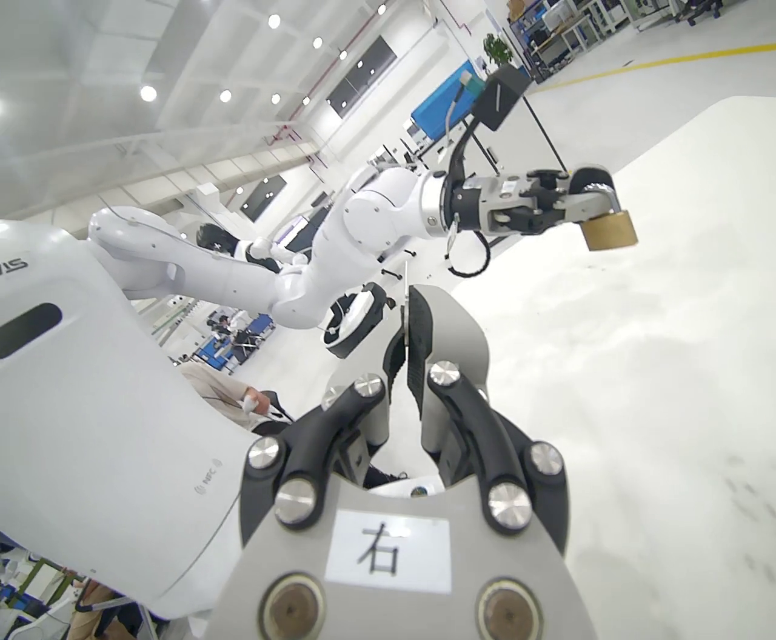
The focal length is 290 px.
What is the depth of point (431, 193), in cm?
31.7
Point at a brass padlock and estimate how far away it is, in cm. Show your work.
Position in the image: (610, 231)
Opposite edges: (603, 216), (614, 249)
Span in the image = √((614 − 603)² + (249 − 216)²) = 35 px
Actual span ≈ 3.2 cm
Depth = focal length × actual span / span in the image = 290 × 3.2 / 35 = 26.5 cm
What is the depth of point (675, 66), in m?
2.142
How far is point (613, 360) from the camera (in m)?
0.287
